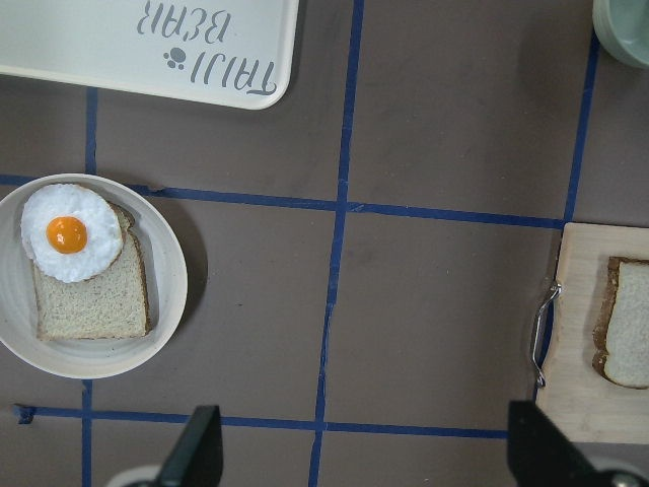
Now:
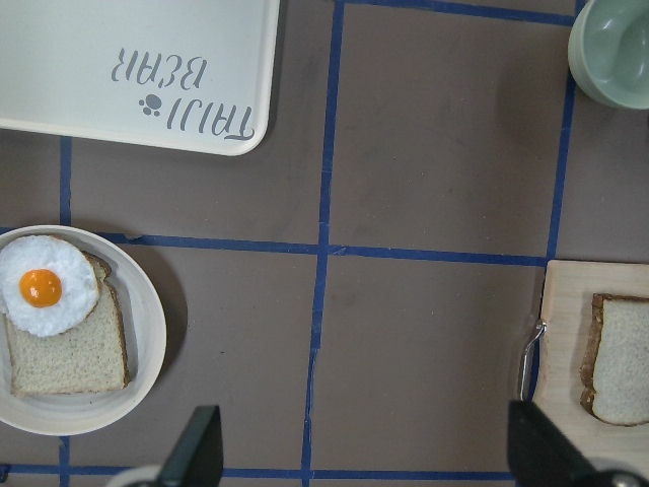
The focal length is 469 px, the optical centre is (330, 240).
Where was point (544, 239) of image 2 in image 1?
[561, 202]
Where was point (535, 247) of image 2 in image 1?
[553, 209]
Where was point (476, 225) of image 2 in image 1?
[494, 186]
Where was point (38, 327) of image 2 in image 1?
[63, 273]
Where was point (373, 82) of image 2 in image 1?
[395, 39]
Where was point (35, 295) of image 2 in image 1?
[62, 242]
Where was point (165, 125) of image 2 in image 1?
[189, 78]
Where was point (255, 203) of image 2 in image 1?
[275, 158]
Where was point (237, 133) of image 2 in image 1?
[259, 88]
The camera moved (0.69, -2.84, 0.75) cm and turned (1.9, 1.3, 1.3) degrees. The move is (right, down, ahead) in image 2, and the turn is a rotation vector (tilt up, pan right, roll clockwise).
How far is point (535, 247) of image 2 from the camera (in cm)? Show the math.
Match in image 1: (553, 209)
Lens distortion: small
With the camera's turn undone = (553, 209) rotated by (-1.9, -1.3, -1.3) degrees = (539, 220)
Parallax in y = 220 - 247 = -27 px
Pixels from centre = 220 - 240 = -20 px
Depth = (focal length * move down - pixels from centre * move ahead) / parallax = (469 * (-2.84) - (-20) * 0.75) / (-27) = (-1331.96 - (-15)) / (-27) = -1316.96 / (-27) = 48.8 cm
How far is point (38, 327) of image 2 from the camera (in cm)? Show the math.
Match in image 1: (63, 273)
Lens distortion: small
With the camera's turn undone = (63, 273) rotated by (-1.9, -1.3, -1.3) degrees = (49, 295)
Parallax in y = 295 - 327 = -32 px
Pixels from centre = 295 - 240 = 55 px
Depth = (focal length * move down - pixels from centre * move ahead) / parallax = (469 * (-2.84) - 55 * 0.75) / (-32) = (-1331.96 - 41.25) / (-32) = -1373.21 / (-32) = 42.9 cm
